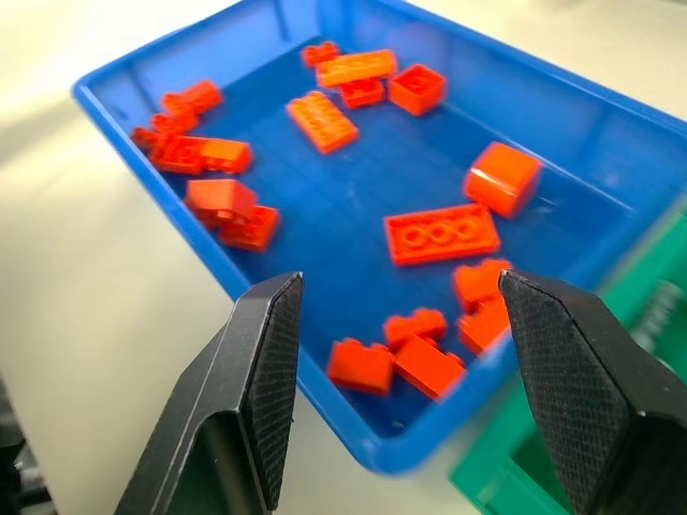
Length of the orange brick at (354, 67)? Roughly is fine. 0.06 metres.
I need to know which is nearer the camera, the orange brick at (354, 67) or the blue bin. The blue bin.
